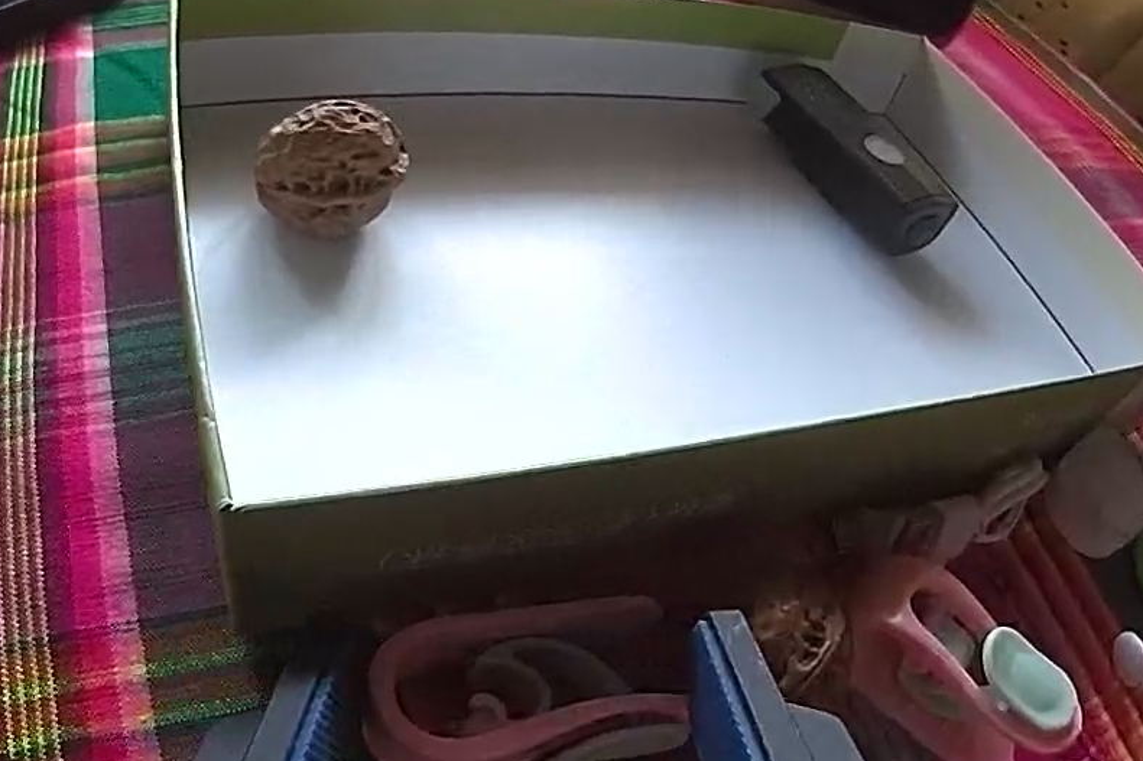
If the walnut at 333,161 and the box at 606,324 were each packed in a box cut exactly to size, which box would the box at 606,324 go into, the bigger box or the smaller box? -> the bigger box
Which way, right or left, should you tell someone standing in front of the camera and facing it to turn so the walnut is straight ahead? -> right
To find the walnut in a copy of this photo flipped top-to-bottom, should you look on the right or left? -> left
Ranking the objects by how close they appear to the image's bottom edge, closest first, does the pink clip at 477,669 rank above the walnut? -> yes
